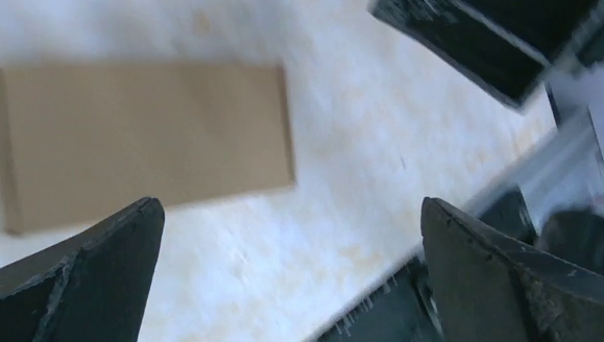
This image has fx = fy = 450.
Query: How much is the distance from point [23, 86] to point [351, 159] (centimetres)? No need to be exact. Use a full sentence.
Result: Between point [23, 86] and point [351, 159], the distance is 27 centimetres.
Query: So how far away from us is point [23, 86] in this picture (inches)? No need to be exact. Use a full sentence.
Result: Along the camera's viewing axis, point [23, 86] is 9 inches out.
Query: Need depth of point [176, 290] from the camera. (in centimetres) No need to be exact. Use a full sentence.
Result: The estimated depth of point [176, 290] from the camera is 33 centimetres.
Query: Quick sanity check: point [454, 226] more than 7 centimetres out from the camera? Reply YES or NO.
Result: YES
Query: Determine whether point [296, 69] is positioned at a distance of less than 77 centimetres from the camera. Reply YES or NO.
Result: YES
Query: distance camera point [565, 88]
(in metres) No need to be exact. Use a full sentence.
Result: Point [565, 88] appears at a camera distance of 0.66 metres.
